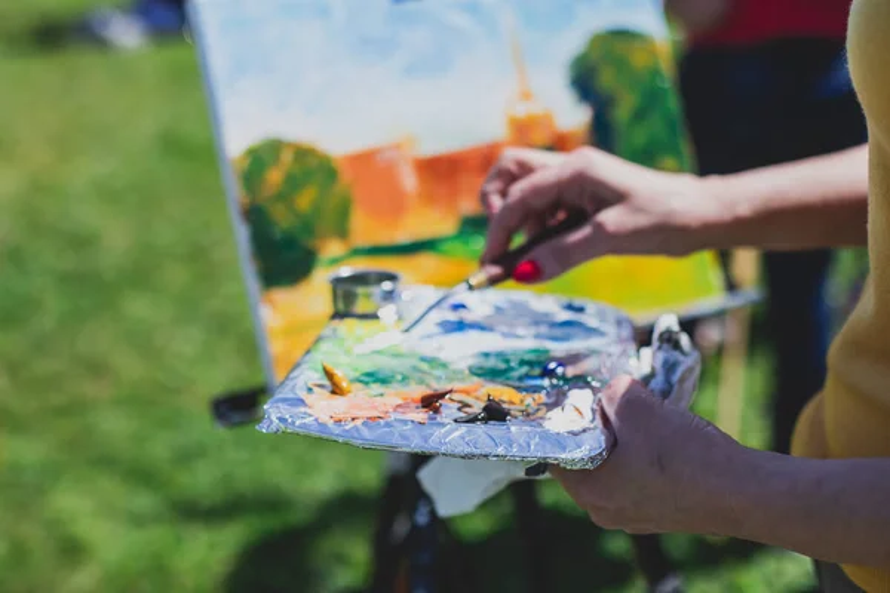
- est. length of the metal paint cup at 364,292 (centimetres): 5.0
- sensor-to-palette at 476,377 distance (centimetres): 108.4
